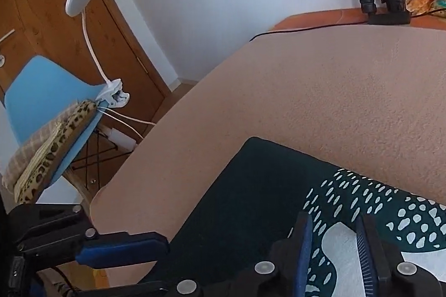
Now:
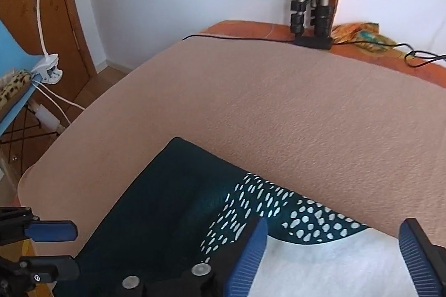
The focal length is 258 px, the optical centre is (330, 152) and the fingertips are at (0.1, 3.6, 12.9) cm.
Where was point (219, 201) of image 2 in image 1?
[302, 198]
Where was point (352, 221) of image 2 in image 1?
out of view
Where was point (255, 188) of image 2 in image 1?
[349, 184]
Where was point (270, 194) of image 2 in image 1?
[369, 190]
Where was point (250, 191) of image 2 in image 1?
[341, 187]
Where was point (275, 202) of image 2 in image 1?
[376, 198]
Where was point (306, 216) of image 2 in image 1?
[417, 215]
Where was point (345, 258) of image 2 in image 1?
out of view
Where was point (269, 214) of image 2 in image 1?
[368, 211]
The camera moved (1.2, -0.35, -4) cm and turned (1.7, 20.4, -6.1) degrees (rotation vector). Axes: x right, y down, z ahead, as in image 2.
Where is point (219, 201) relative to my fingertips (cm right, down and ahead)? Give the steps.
Match in image 1: (302, 198)
Lens distortion: too large to triangulate
Depth by eye ~ 19.2 cm
Right of the camera ~ -9.0 cm
Down from the camera ~ 4.0 cm
From the fingertips = (right, down, depth) - fingertips = (-9.0, 4.0, 19.2) - (0.1, 3.6, 12.9) = (-9.1, 0.4, 6.3) cm
Between the fingers? no
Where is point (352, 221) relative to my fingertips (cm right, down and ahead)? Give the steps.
Match in image 1: out of view, so can't triangulate
Depth by eye ~ 18.5 cm
Right of the camera ~ 1.7 cm
Down from the camera ~ 5.2 cm
From the fingertips = (right, down, depth) - fingertips = (1.7, 5.2, 18.5) - (0.1, 3.6, 12.9) = (1.6, 1.6, 5.6) cm
Between the fingers? no
